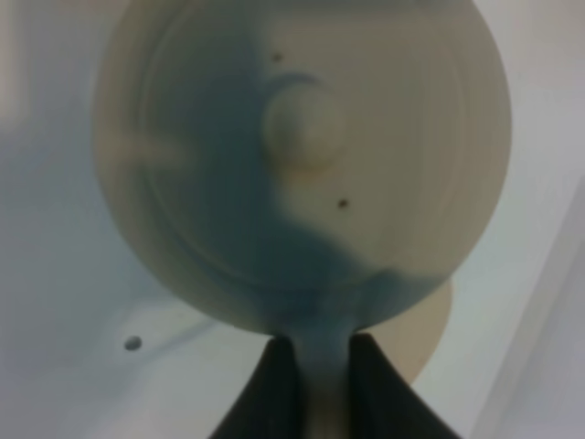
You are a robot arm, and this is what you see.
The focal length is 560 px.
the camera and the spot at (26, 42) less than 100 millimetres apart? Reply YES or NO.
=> NO
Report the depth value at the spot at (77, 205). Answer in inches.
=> about 6.6 inches
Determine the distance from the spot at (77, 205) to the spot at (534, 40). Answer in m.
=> about 0.239 metres
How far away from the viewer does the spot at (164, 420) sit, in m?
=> about 0.242 metres
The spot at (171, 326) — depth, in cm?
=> about 21.7 centimetres
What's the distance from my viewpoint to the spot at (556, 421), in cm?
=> about 47.4 centimetres
